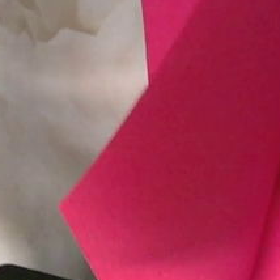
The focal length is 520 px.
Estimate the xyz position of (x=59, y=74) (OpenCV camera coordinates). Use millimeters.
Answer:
(-29, -23, 180)

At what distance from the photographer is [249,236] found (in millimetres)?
133

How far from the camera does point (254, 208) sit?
13.0cm

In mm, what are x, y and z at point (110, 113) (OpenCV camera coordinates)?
(-10, -9, 165)

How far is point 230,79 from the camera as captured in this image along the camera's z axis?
0.410 feet

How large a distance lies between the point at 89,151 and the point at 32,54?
0.045m

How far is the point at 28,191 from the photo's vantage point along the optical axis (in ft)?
0.689

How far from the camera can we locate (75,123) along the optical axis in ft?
0.588

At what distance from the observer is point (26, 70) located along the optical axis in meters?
0.195

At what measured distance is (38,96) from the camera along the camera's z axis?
0.192 metres

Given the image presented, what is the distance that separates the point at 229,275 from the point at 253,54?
0.188ft

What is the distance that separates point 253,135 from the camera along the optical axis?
125 millimetres

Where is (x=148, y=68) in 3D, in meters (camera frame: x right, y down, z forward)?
(0.002, -0.020, 0.147)

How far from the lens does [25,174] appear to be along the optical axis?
20.9cm
